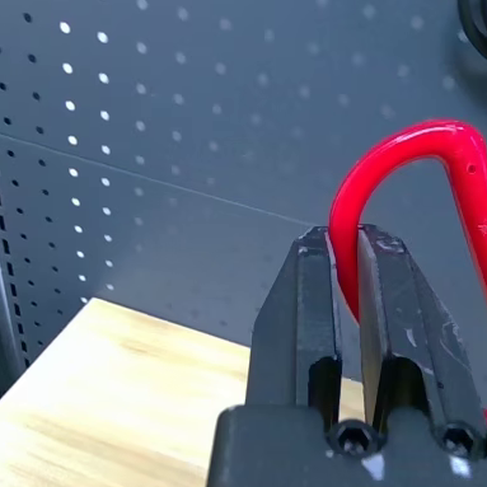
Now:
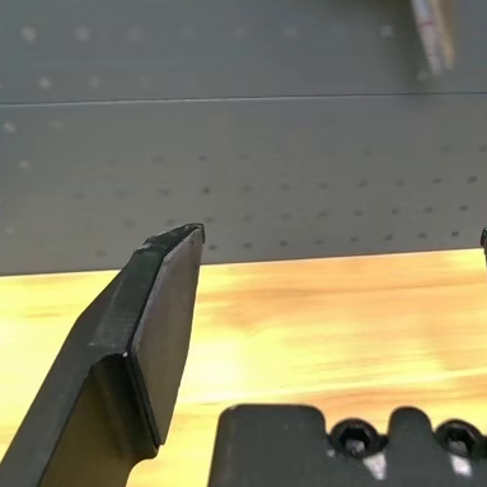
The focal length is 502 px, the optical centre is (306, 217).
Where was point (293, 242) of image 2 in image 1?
[355, 362]
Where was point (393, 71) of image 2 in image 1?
out of view
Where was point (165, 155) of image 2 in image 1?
[276, 259]
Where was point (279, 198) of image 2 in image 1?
[355, 323]
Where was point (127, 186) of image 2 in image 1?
[238, 271]
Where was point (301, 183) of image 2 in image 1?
hidden
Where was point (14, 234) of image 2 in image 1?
[140, 277]
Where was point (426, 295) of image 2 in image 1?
hidden
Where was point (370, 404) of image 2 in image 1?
out of view
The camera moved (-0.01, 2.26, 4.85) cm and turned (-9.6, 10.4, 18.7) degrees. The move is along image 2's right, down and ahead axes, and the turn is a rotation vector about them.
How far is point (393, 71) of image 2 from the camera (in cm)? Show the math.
Same point in image 1: out of view, so can't triangulate
Estimated depth ~ 26.4 cm
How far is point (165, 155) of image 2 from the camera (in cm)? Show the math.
Same point in image 1: (276, 259)
Lens distortion: small
Corrected for the turn = (276, 259) rotated by (9.6, -10.4, -18.7) degrees = (186, 199)
Disparity in y = 199 - 155 = 44 px
Pixels from centre = 199 - 217 = -18 px
Depth = (focal length * move down - pixels from centre * move ahead) / disparity = (502 * 2.26 - (-18) * 4.85) / 44 = (1134.52 - (-87.3)) / 44 = 1221.82 / 44 = 27.8 cm
